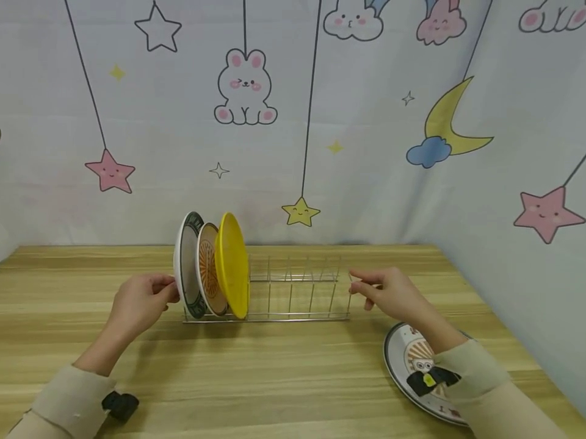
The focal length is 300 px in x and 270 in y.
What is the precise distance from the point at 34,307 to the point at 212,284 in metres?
0.340

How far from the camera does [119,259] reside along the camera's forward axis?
0.631m

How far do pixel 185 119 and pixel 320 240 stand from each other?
429mm

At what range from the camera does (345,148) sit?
61.2 centimetres

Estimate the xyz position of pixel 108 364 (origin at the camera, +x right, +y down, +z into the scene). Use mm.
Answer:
(-220, 192, 345)

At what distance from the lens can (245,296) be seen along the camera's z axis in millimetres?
531

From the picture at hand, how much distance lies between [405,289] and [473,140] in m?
0.412

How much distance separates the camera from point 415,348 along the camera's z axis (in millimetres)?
512

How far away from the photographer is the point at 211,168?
0.609 m

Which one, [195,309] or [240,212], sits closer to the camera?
[195,309]

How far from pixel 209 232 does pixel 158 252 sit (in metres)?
0.208

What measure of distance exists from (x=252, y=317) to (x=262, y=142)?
0.372 m

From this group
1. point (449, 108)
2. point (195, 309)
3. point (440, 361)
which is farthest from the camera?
point (449, 108)

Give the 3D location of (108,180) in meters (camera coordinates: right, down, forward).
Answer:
(-0.376, -0.089, 0.590)

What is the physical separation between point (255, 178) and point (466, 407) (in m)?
0.524

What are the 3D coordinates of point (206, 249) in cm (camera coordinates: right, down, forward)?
(-15.2, 5.9, 51.5)

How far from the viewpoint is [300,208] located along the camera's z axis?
694 millimetres

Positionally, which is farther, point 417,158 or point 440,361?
point 417,158

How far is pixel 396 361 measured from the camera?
48.1cm

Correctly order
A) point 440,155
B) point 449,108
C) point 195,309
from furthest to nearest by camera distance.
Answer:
point 440,155 > point 449,108 > point 195,309

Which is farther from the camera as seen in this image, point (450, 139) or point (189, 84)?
point (450, 139)

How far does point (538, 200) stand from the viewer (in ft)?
1.734

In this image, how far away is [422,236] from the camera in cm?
77.4
